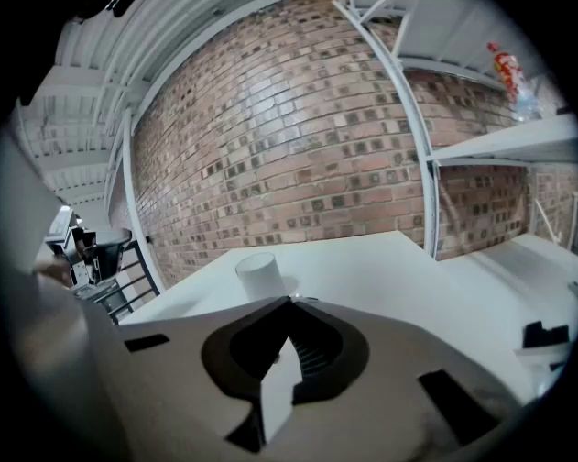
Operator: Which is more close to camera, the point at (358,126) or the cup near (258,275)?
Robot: cup near (258,275)
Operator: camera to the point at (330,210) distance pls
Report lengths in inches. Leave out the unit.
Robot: 21.0
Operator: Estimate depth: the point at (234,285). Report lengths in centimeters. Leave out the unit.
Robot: 36.8
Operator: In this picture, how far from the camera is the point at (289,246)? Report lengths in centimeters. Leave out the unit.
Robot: 59.6
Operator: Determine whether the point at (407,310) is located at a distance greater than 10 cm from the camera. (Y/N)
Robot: Y
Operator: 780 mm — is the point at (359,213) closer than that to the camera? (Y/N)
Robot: Y
